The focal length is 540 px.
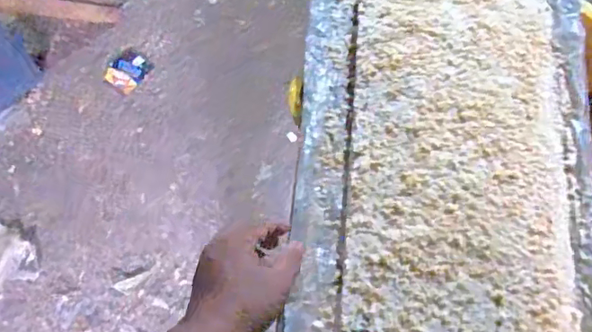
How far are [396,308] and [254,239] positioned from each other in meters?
0.148

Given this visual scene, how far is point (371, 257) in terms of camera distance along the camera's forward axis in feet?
1.731

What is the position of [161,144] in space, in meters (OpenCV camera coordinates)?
(-0.373, -0.061, 1.551)

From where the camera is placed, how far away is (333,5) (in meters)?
0.673

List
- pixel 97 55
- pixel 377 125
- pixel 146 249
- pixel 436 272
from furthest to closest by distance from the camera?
pixel 97 55 → pixel 146 249 → pixel 377 125 → pixel 436 272

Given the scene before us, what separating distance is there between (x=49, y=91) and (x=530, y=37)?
1394mm

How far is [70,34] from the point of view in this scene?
1.650 metres

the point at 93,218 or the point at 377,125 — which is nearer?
the point at 377,125

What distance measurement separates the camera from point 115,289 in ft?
4.638

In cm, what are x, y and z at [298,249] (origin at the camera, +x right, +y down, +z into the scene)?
(0.4, 8.0, 52.2)

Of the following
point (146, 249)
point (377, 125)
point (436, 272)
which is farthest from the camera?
point (146, 249)

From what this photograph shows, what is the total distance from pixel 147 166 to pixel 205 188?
0.175 m

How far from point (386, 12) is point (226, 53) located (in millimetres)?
1038

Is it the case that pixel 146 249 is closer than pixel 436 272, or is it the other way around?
pixel 436 272

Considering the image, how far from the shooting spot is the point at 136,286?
1412 millimetres

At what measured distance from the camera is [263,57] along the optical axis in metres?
1.619

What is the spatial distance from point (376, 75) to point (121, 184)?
107.7cm

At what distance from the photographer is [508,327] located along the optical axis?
49.5 cm

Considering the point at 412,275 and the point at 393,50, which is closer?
the point at 412,275

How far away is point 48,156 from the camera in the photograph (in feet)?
5.075

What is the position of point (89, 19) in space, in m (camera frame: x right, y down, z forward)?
(-0.622, -0.448, 1.677)

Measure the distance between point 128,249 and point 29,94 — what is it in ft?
1.832

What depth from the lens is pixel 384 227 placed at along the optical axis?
534 mm
